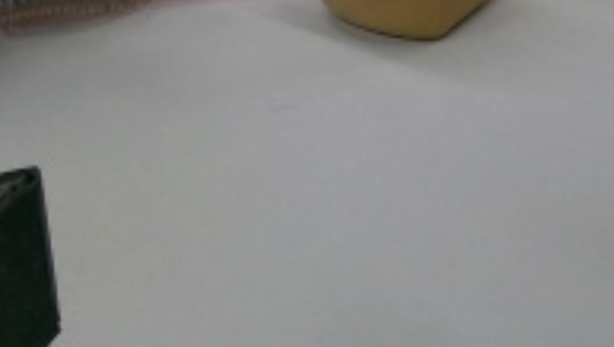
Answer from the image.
- Given the spot at (23,23) and the spot at (596,224), return the one farther from the camera. Use a full sentence.
- Given the spot at (23,23) and the spot at (596,224), the farther one from the lens is the spot at (23,23).
- Is the spot at (392,58) or the spot at (418,284) the nearer one? Use a full sentence.
- The nearer to the camera, of the spot at (392,58) and the spot at (418,284), is the spot at (418,284).
- Along the viewing direction, how far away is the spot at (577,221)? Use a full sentence.
- Measured from the camera, the spot at (577,221) is 20.2 centimetres away.
- Tell me how far into the scene the spot at (4,27) sits, measured from the camera. Use a full sentence.
- The distance from the camera to the spot at (4,27) is 40.4 centimetres.
- Give the depth of the spot at (319,310) relative to the camera. Use a full sentence.
- In camera coordinates, the spot at (319,310) has a depth of 19.9 centimetres.
